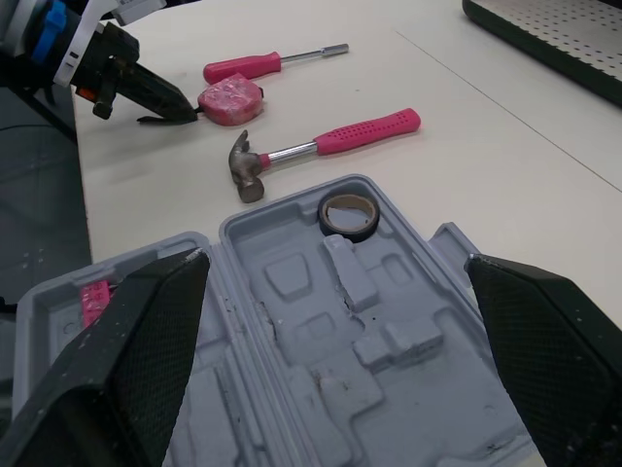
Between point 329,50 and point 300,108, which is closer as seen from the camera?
point 300,108

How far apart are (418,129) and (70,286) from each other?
0.995 ft

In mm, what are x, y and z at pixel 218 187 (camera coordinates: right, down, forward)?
(-79, -41, 314)

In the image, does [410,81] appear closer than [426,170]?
No

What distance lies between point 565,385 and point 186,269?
7.7cm

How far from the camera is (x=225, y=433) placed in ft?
0.600

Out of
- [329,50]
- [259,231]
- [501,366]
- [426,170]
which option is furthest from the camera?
[329,50]

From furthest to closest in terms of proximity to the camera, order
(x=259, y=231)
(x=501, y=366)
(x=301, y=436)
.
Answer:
(x=259, y=231) → (x=301, y=436) → (x=501, y=366)

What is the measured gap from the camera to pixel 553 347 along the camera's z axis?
0.222 feet

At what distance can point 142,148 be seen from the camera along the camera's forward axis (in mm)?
352

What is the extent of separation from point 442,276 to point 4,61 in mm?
357

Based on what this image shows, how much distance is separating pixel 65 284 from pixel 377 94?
31.9cm

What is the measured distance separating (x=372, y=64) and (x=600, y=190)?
10.14 inches

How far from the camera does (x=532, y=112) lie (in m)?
0.361

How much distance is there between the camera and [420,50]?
441 millimetres

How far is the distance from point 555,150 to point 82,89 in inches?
16.08

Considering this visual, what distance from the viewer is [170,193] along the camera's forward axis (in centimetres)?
31.3

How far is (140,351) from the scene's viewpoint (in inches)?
2.42

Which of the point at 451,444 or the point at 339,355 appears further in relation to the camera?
the point at 339,355

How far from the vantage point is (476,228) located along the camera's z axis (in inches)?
10.83

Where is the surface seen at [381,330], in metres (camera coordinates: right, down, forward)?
(0.039, 0.054, 0.218)

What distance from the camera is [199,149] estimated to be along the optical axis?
0.347 meters

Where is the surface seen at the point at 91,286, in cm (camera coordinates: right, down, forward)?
(-14.2, 3.2, 24.1)
